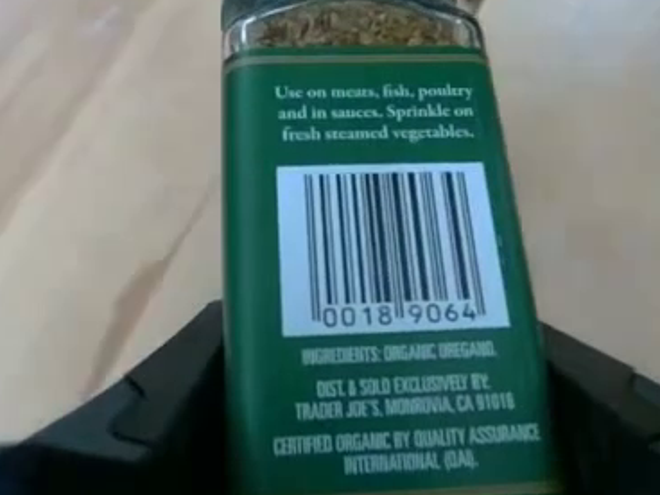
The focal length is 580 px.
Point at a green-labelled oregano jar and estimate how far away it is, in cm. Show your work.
Position in the image: (384, 275)
Endpoints: (225, 247), (519, 233)
Size in the image = √((519 - 225)² + (247 - 233)²) = 294 px
Physical size ≈ 4.1 cm
Distance = focal length × physical size / size in the image = 580 × 4.1 / 294 = 8.1 cm
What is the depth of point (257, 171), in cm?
8.0
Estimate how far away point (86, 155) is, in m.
0.157
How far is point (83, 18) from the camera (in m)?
0.170
